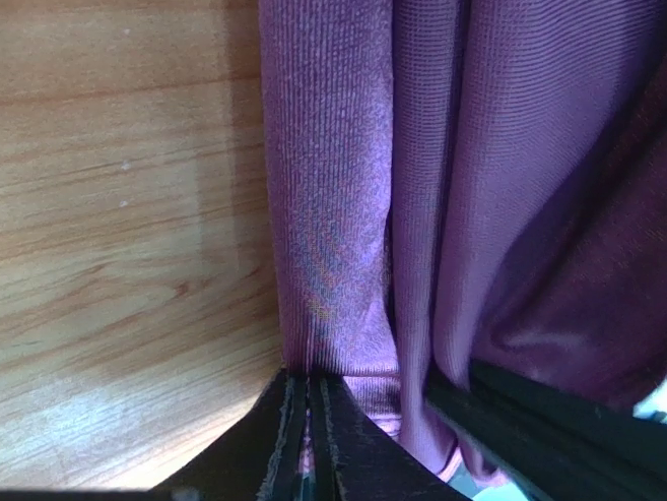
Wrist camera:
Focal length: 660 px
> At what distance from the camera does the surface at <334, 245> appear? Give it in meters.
0.113 meters.
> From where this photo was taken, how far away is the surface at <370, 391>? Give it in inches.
5.5 inches.
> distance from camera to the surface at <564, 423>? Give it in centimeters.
11.7 centimeters.
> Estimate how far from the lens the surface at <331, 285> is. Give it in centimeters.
11.9 centimeters.
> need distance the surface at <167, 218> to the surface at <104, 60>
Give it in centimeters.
2.8 centimeters.
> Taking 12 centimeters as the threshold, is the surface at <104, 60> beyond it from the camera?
Nope.
